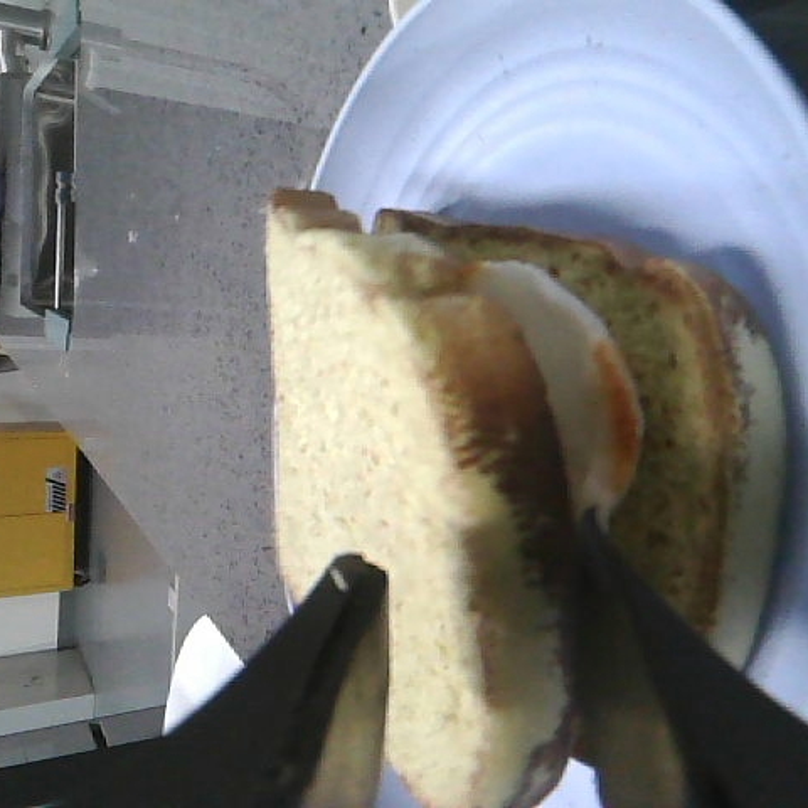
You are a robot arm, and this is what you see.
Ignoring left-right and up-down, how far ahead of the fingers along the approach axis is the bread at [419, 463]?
About 1.9 centimetres, forward only.
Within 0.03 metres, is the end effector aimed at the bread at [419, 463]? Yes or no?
yes
